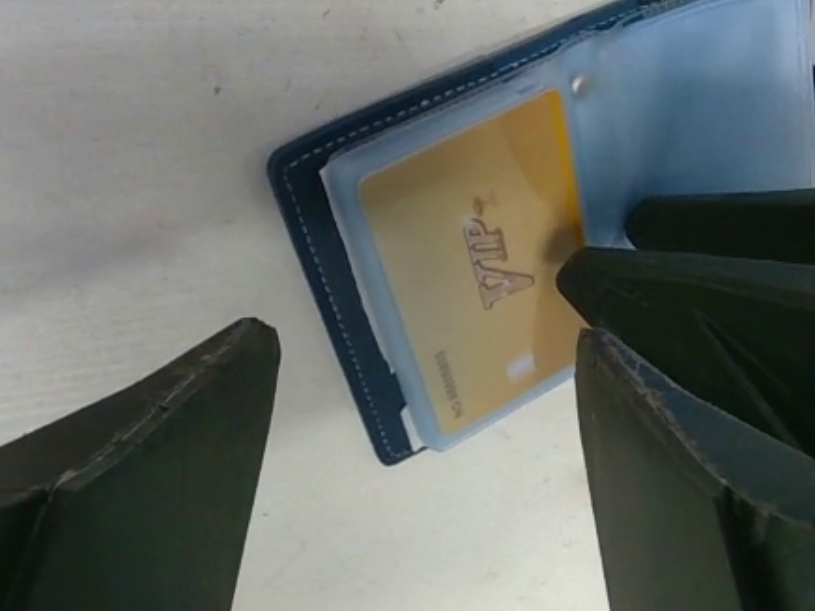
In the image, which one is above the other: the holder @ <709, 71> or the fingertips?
the holder @ <709, 71>

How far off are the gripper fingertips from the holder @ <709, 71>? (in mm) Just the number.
119

